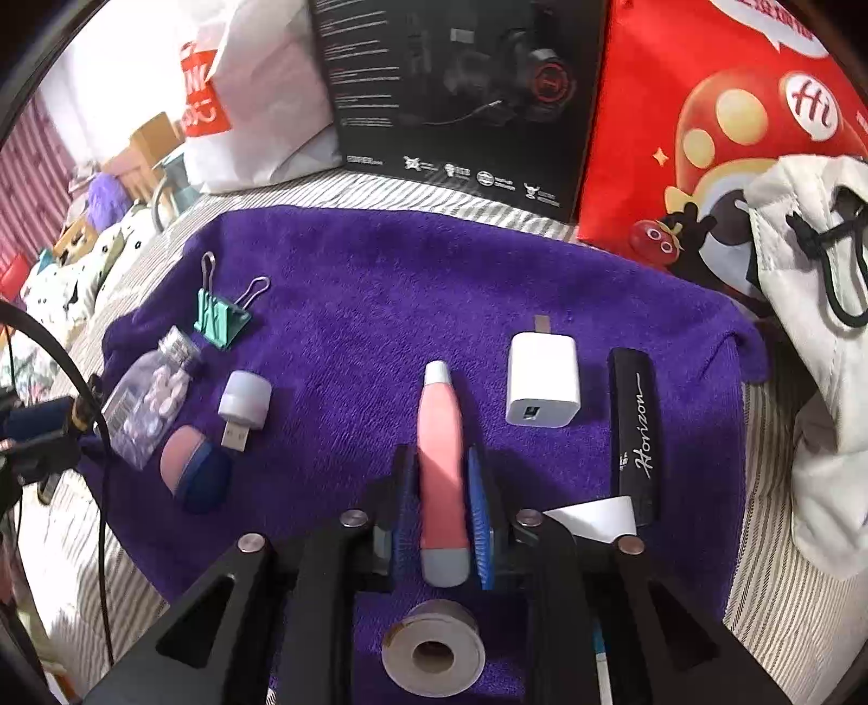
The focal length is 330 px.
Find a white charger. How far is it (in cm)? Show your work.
Location: (543, 380)
Edge pixels: (507, 370), (577, 373)
Size in pixels = √((577 - 507)² + (373 - 370)²) = 70 px
Physical size ≈ 2.6 cm
Distance from the camera = focal length · physical size / size in pixels = 330 · 2.6 / 70 = 12.3 cm
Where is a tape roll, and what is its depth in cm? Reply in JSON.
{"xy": [434, 651], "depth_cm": 7.1}
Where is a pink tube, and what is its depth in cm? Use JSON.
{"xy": [441, 467], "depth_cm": 11.6}
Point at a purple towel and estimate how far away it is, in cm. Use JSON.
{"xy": [353, 271], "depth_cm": 18.1}
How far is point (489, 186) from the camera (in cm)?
21.4
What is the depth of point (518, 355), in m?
0.123
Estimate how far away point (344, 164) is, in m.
0.259
